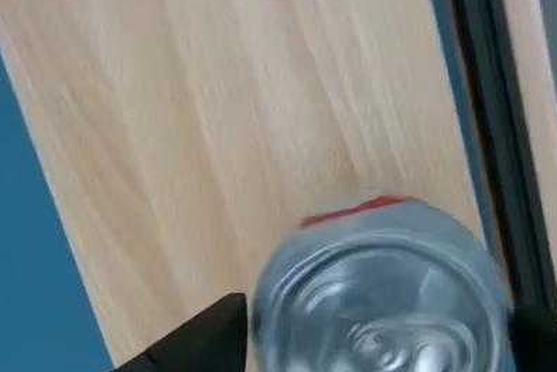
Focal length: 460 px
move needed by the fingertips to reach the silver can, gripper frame Left: 0.001 m / up: 0.007 m / back: 0.003 m.
